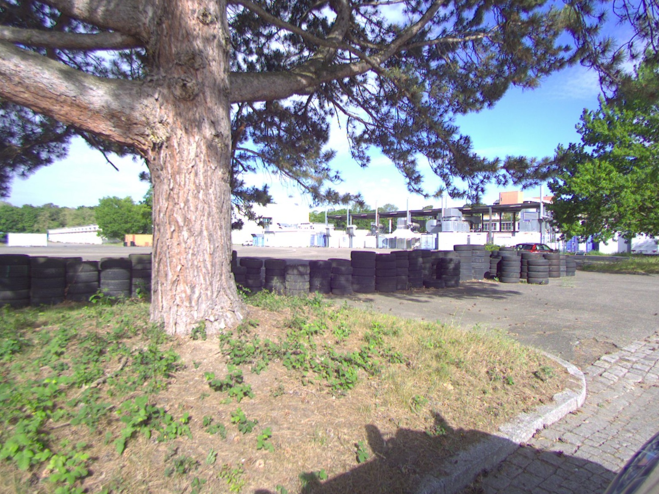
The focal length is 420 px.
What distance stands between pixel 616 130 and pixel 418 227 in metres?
59.6

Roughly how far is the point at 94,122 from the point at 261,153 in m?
4.22

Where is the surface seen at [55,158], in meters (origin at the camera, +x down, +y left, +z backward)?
(-1.82, 5.80, -8.67)

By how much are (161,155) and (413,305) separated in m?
6.75

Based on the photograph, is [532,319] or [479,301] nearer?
[532,319]

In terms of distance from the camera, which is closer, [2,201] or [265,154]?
[265,154]

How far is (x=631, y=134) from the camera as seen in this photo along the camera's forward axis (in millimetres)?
21295

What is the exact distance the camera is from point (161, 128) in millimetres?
4258

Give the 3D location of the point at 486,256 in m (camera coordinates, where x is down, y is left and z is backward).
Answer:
(0.35, -6.09, -16.54)

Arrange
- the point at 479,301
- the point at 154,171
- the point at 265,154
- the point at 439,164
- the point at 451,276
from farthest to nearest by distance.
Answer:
the point at 451,276 → the point at 479,301 → the point at 439,164 → the point at 265,154 → the point at 154,171

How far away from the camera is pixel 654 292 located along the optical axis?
40.6 ft

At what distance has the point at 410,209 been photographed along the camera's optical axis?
77.4 meters

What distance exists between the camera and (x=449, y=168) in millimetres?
8441

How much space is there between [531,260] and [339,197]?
30.3 feet

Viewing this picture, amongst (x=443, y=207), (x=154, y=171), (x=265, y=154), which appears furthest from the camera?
(x=443, y=207)

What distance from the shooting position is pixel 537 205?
212 feet

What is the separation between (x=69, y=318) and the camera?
645cm

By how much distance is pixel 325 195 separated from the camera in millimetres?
8445

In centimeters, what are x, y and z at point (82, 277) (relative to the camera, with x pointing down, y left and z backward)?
(63, 528, -882)

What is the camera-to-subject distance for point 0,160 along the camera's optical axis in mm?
7796

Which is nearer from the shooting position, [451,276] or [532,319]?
[532,319]

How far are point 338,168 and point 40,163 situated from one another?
7506 millimetres

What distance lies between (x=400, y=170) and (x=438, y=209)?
231ft
